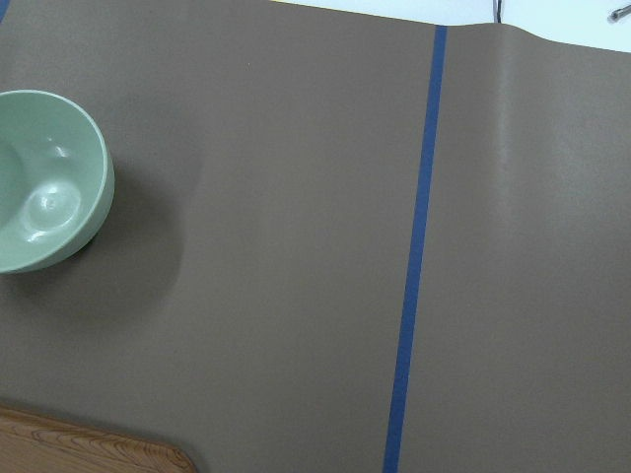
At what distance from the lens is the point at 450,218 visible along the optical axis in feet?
1.174

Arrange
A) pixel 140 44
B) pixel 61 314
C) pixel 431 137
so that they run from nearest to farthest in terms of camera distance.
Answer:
pixel 61 314 → pixel 431 137 → pixel 140 44

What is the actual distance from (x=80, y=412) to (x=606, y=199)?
1.393 ft

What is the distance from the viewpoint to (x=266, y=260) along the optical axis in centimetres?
34.9

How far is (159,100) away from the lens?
0.389m

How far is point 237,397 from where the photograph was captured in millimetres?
321

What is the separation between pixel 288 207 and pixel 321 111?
0.293 ft

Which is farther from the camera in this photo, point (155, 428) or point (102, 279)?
point (102, 279)

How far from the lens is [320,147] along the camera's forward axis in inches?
14.79

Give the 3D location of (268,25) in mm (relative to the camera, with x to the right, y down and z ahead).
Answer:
(-42, -192, 410)

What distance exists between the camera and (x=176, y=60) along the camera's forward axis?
1.311 feet

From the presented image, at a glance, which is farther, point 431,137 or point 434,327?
point 431,137

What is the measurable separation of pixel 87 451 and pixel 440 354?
248 mm

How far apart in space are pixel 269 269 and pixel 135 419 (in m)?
0.139

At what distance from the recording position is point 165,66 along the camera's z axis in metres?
0.398

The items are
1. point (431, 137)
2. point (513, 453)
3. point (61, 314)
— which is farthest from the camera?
point (431, 137)

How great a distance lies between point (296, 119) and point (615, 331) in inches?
11.52

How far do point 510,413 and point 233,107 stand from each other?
0.317m

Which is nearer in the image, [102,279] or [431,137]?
[102,279]

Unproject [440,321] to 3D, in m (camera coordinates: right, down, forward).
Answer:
(0.091, 0.060, 0.336)

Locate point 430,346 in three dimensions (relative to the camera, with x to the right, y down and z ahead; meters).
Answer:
(0.082, 0.077, 0.331)

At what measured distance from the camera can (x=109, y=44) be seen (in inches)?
15.92

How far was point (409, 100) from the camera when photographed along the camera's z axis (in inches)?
15.27
